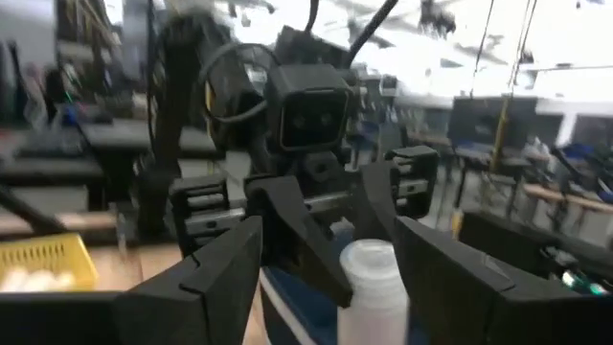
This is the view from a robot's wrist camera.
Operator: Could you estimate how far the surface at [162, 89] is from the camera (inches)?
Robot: 19.5
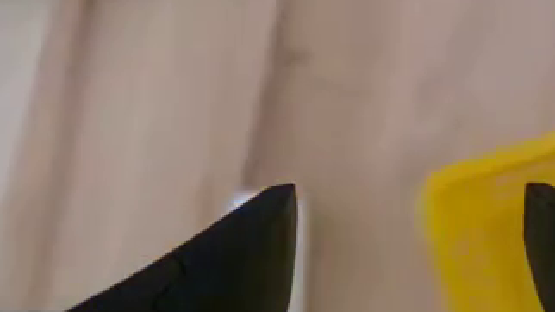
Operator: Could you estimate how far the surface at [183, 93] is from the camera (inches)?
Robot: 8.2
